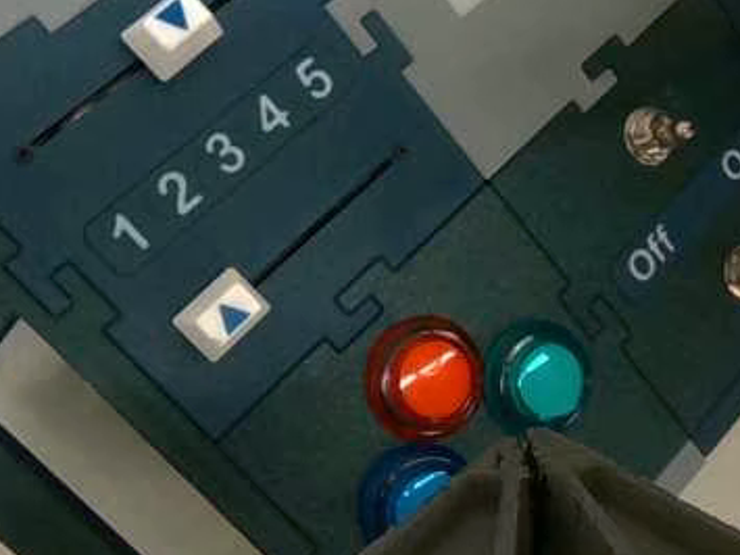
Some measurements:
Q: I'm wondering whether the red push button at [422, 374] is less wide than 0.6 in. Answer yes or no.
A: no
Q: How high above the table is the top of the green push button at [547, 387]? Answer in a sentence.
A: It reaches 3.8 in.
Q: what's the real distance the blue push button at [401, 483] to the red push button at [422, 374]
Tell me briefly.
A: About 1.1 in apart.
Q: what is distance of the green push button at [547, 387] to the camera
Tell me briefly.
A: About 9.5 in.
